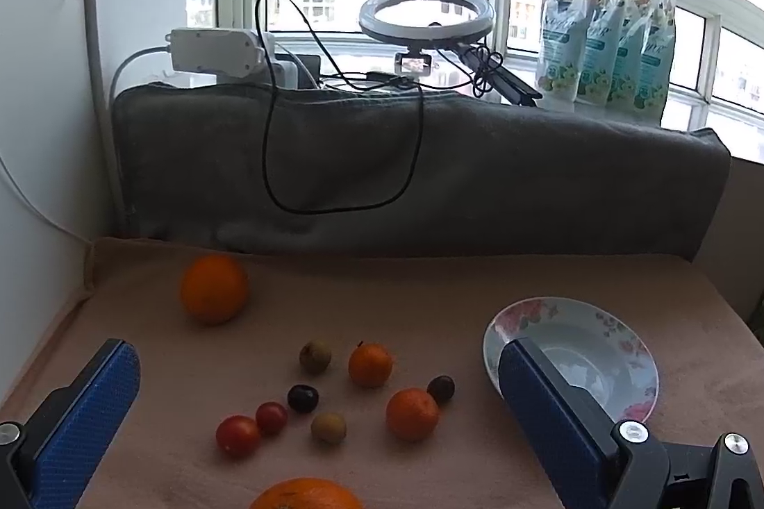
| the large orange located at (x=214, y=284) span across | 6.6 centimeters |
